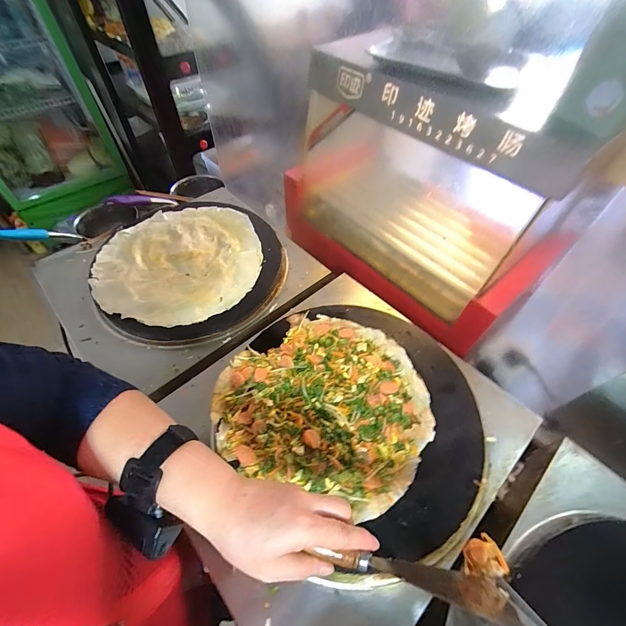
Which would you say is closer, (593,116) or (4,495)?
(4,495)

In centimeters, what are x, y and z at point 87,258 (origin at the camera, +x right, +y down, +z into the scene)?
(-49.3, -12.0, 69.5)

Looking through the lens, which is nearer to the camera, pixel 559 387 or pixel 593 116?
pixel 593 116

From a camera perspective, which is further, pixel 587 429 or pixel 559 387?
pixel 559 387

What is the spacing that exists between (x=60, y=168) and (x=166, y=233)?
4.772 ft

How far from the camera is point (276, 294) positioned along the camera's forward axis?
655 millimetres

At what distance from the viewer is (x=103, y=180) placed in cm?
171.5

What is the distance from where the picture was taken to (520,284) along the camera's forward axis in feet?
1.983

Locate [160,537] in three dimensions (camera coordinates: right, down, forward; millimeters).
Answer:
(-135, 199, 281)

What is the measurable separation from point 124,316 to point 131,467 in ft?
1.275

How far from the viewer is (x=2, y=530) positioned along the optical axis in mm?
189

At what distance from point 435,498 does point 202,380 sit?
0.386m

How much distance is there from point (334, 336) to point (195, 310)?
0.265 metres

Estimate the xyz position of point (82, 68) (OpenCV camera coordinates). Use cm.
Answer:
(-98.8, -104.8, 136.2)

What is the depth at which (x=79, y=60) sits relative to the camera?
134.3cm

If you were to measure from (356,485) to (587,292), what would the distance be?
0.802 m

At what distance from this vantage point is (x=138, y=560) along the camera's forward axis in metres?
0.313

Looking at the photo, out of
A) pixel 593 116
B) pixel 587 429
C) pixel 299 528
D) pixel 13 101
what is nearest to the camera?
pixel 299 528

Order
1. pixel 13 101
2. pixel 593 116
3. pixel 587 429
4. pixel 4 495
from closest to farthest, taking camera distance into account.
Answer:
1. pixel 4 495
2. pixel 593 116
3. pixel 587 429
4. pixel 13 101

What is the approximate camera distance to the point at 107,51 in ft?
4.595

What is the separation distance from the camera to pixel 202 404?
51.1 centimetres

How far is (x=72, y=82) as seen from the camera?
1394mm

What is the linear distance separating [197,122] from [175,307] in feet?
3.806
